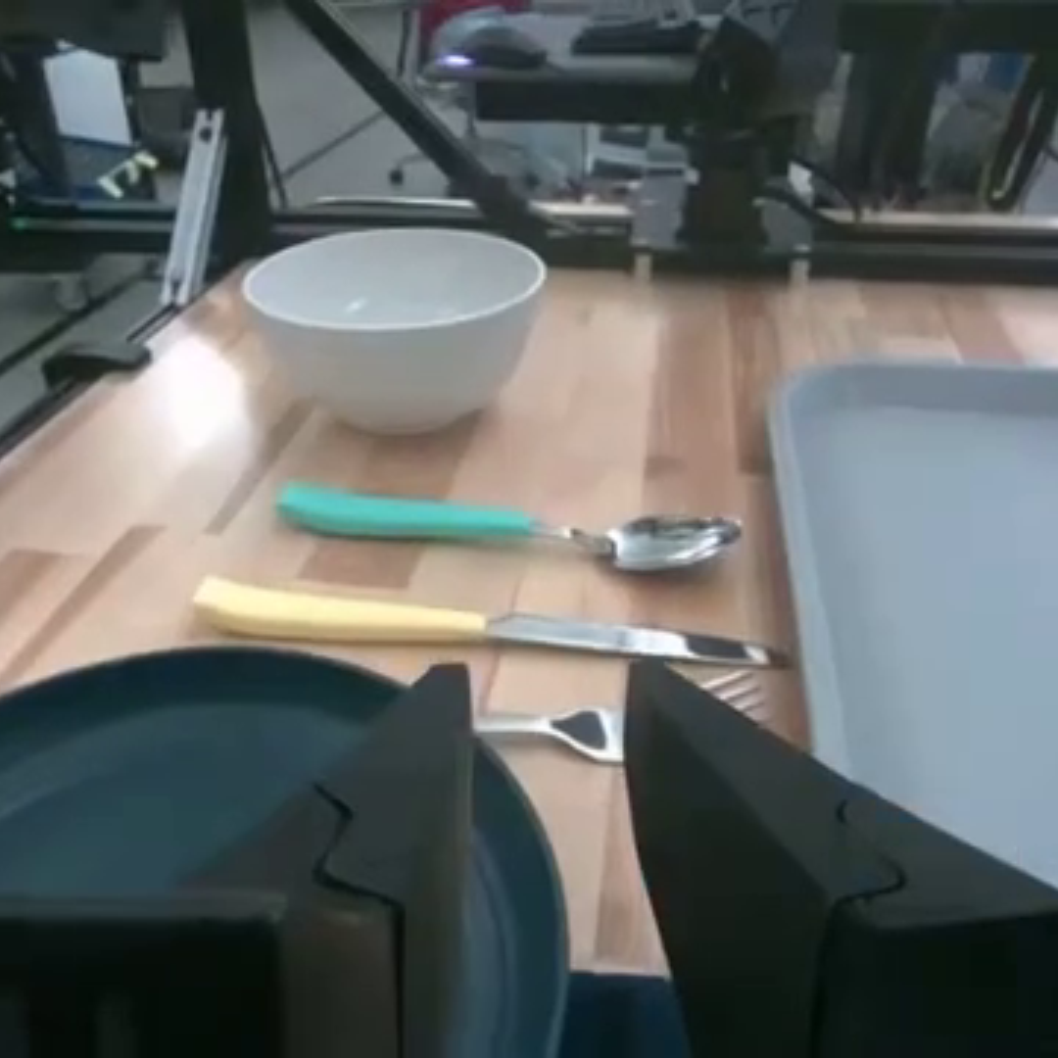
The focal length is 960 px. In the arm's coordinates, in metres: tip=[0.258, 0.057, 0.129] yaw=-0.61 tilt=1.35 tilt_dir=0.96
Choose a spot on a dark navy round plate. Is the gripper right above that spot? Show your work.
Dark navy round plate: at (77, 794)
Where the gripper would land: below the image
Error right in the image ≈ -0.119 m
Error up in the image ≈ 0.109 m
Image right, in the arm's axes = (cos(yaw), sin(yaw)) = (cos(-0.61), sin(-0.61)) = (0.820, -0.573)
Image up, in the arm's axes = (-sin(yaw), cos(yaw)) = (0.573, 0.820)
Move = error right × image right + error up × image up = -0.119 × (0.820, -0.573) + 0.109 × (0.573, 0.820) = (-0.035, 0.158) m
Goal = tip + move = (0.258, 0.057) + (-0.035, 0.158) = (0.223, 0.215) m
Distance to move = √((-0.035)² + 0.158²) = 0.162 m
Lined up (within 0.02 m)? 0.162 ≥ 0.02, so no
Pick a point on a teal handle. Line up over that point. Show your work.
Teal handle: at (330, 512)
Where the gripper would land: below the image
Error right in the image ≈ -0.063 m
Error up in the image ≈ 0.270 m
Image right, in the arm's axes = (cos(yaw), sin(yaw)) = (cos(-0.61), sin(-0.61)) = (0.820, -0.573)
Image up, in the arm's axes = (-sin(yaw), cos(yaw)) = (0.573, 0.820)
Move = error right × image right + error up × image up = -0.063 × (0.820, -0.573) + 0.270 × (0.573, 0.820) = (0.103, 0.257) m
Goal = tip + move = (0.258, 0.057) + (0.103, 0.257) = (0.361, 0.314) m
Distance to move = √(0.103² + 0.257²) = 0.277 m
Lined up already (within 0.02 m)? 0.277 ≥ 0.02, so no
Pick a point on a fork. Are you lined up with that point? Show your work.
Fork: at (586, 730)
Where the gripper would land: below the image
Error right in the image ≈ 0.033 m
Error up in the image ≈ 0.145 m
Image right, in the arm's axes = (cos(yaw), sin(yaw)) = (cos(-0.61), sin(-0.61)) = (0.820, -0.573)
Image up, in the arm's axes = (-sin(yaw), cos(yaw)) = (0.573, 0.820)
Move = error right × image right + error up × image up = 0.033 × (0.820, -0.573) + 0.145 × (0.573, 0.820) = (0.110, 0.100) m
Goal = tip + move = (0.258, 0.057) + (0.110, 0.100) = (0.368, 0.157) m
Distance to move = √(0.110² + 0.100²) = 0.149 m
Lined up (within 0.02 m)? 0.149 ≥ 0.02, so no
